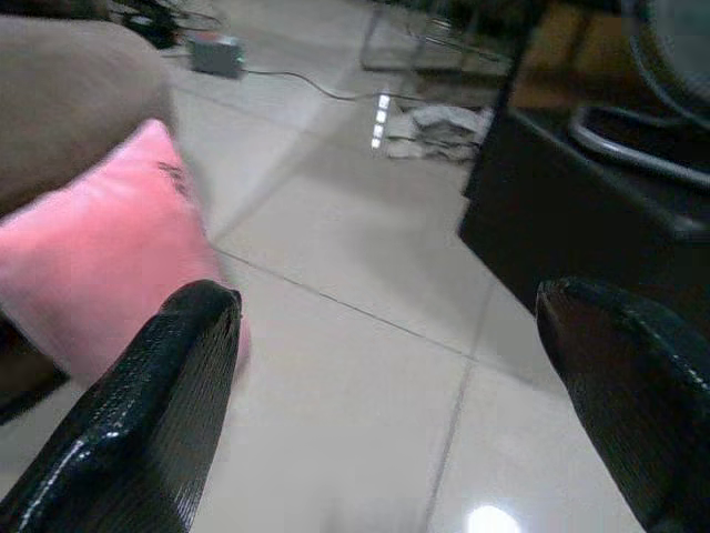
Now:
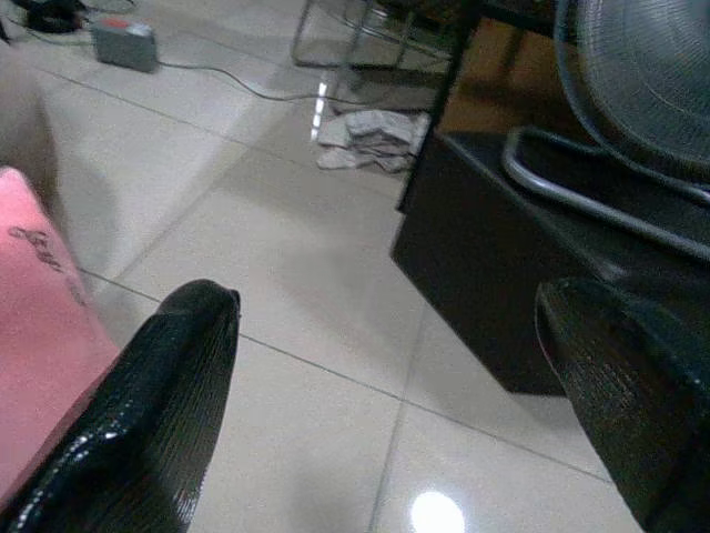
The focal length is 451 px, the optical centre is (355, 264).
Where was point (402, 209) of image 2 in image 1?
[467, 195]
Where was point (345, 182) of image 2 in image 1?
[413, 170]
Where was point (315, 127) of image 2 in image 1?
[382, 123]
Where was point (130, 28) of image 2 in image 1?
[219, 39]
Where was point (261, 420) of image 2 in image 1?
[340, 366]
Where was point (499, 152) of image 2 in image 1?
[567, 121]
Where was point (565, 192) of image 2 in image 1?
[634, 154]
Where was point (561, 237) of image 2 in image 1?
[631, 194]
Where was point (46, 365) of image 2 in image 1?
[179, 278]
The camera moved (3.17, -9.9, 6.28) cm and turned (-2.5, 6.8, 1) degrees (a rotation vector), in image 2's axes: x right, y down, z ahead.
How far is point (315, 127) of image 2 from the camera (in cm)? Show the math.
In image 1: (382, 123)
Lens distortion: small
Corrected for the turn = (382, 123) rotated by (2.5, -6.8, -1) degrees = (326, 101)
Shift in y = 101 − 127 = -26 px
Pixels from centre = 101 − 264 = -163 px
Depth = (focal length × move down − pixels from centre × move ahead) ÷ shift = (451 × (-9.9) − (-163) × 6.28) ÷ (-26) = (-4464.9 − (-1023.64)) ÷ (-26) = -3441.26 ÷ (-26) = 132.4 cm
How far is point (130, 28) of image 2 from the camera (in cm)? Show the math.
In image 1: (219, 39)
Lens distortion: small
Corrected for the turn = (219, 39) rotated by (2.5, -6.8, -1) degrees = (150, 6)
Shift in y = 6 − 28 = -22 px
Pixels from centre = 6 − 264 = -258 px
Depth = (focal length × move down − pixels from centre × move ahead) ÷ shift = (451 × (-9.9) − (-258) × 6.28) ÷ (-22) = (-4464.9 − (-1620.24)) ÷ (-22) = -2844.66 ÷ (-22) = 129.3 cm
